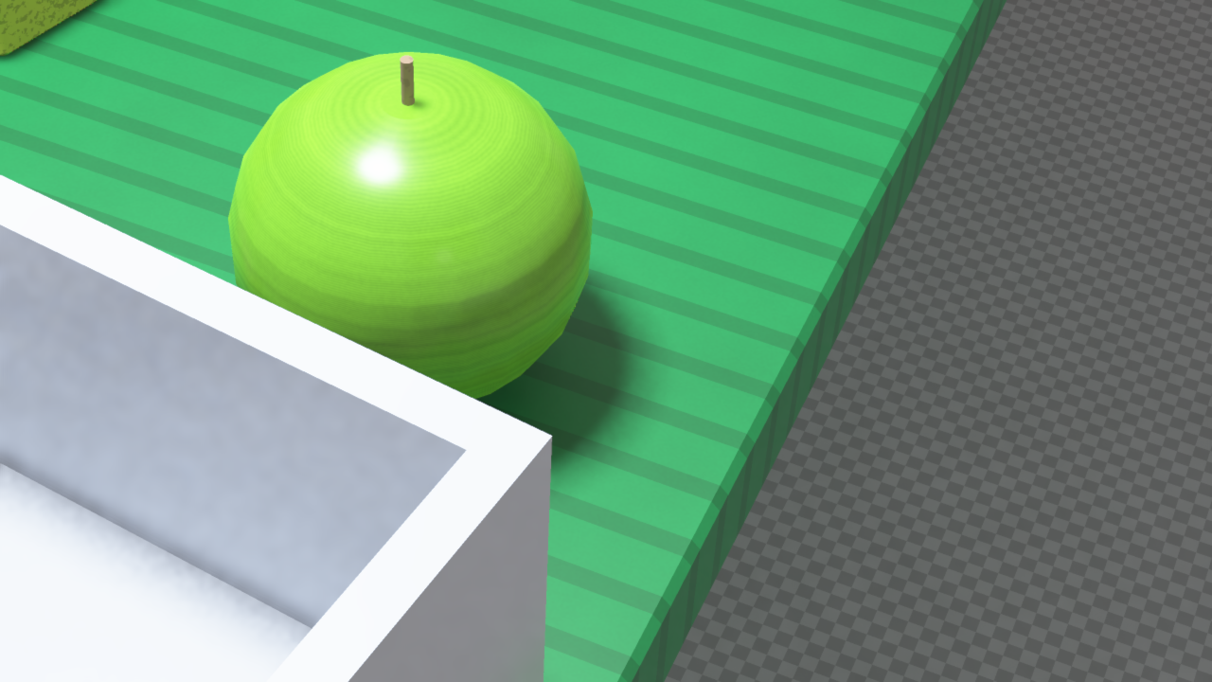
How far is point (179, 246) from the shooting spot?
1.544ft

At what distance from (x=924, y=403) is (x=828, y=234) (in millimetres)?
1033

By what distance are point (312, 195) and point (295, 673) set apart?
12.1 cm

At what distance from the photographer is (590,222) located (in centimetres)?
42.4

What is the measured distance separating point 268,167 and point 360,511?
0.08m

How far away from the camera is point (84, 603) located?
39.7cm

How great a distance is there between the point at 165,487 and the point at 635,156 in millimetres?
156

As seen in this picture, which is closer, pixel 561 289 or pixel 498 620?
pixel 498 620

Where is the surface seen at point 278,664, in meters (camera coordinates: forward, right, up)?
(0.390, -0.060, -0.060)

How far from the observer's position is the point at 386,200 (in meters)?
0.39

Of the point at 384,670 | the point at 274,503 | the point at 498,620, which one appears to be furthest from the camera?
the point at 274,503

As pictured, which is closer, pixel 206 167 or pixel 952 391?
pixel 206 167

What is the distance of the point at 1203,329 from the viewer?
5.126 feet

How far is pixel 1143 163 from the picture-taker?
1.69m

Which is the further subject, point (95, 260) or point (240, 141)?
point (240, 141)

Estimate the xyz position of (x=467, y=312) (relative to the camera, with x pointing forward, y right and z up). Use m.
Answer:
(0.398, -0.026, 0.005)

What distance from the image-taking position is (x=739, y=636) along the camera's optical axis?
1349 mm

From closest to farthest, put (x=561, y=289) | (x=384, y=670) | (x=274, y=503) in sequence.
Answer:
(x=384, y=670), (x=274, y=503), (x=561, y=289)

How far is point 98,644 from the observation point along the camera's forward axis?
391 mm

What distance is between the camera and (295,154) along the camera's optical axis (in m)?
0.40

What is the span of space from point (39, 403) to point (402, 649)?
0.12 meters

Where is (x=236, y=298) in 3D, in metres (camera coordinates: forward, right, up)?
(0.354, -0.062, 0.007)

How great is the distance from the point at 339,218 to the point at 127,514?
71mm
